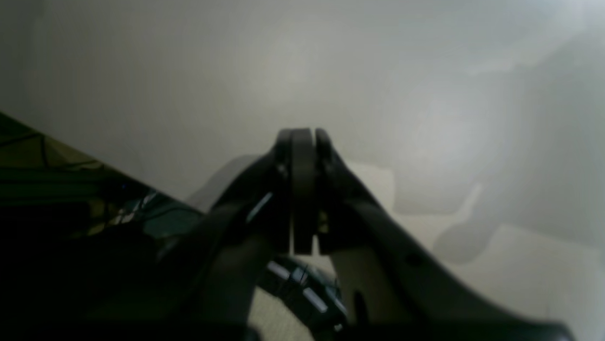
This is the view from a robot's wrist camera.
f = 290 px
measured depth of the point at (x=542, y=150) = 5.9 in
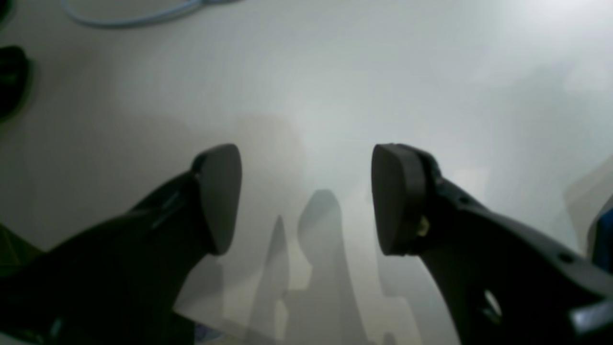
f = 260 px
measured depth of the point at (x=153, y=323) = 2.7 in
